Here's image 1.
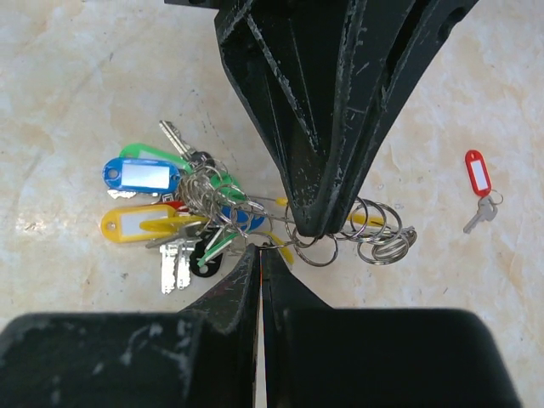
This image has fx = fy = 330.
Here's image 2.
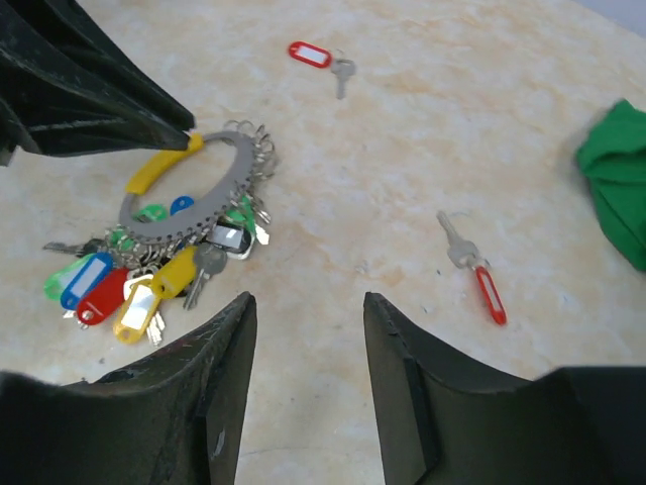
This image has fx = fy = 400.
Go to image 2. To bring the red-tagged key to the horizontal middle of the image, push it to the right.
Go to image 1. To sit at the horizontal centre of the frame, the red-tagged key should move left.
